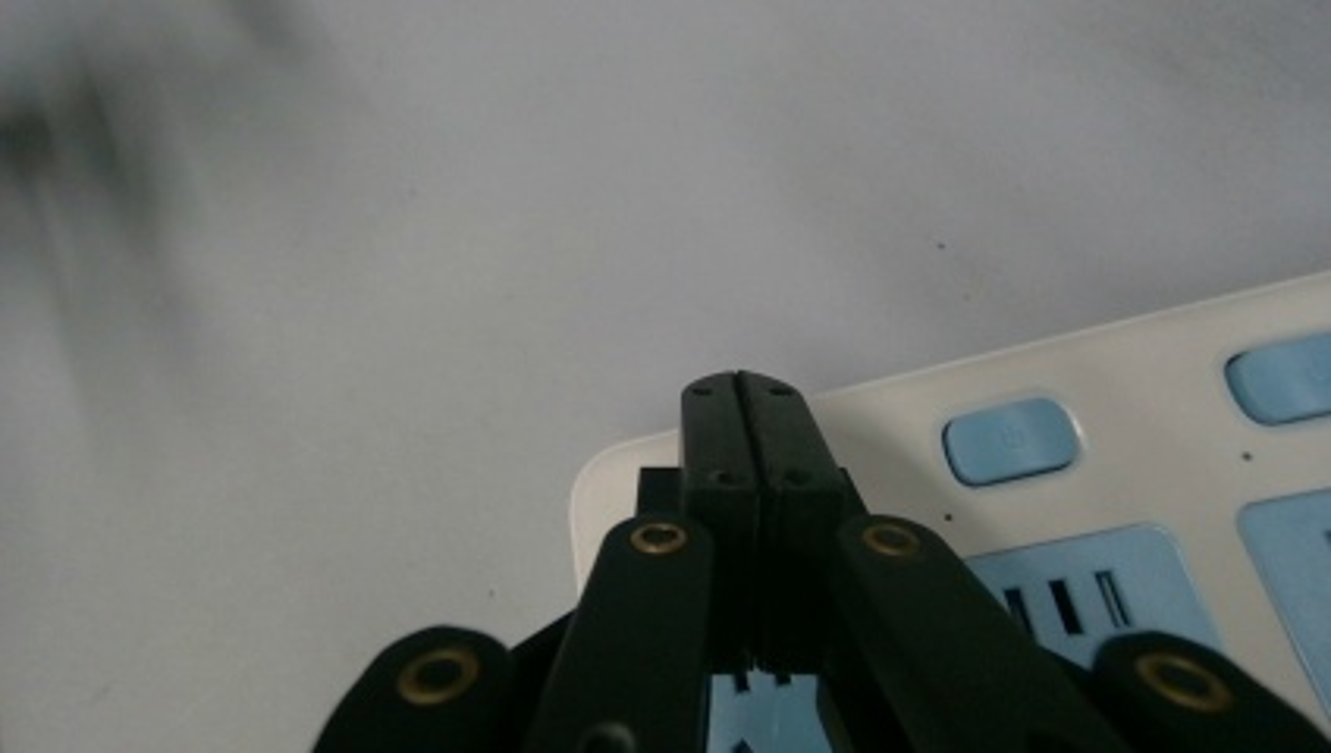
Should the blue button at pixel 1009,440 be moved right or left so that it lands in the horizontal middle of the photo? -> left
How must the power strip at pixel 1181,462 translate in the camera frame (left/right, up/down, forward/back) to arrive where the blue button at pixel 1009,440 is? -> left by 2.2 cm, then up by 0.3 cm, then forward by 0.7 cm
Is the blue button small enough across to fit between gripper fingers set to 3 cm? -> yes
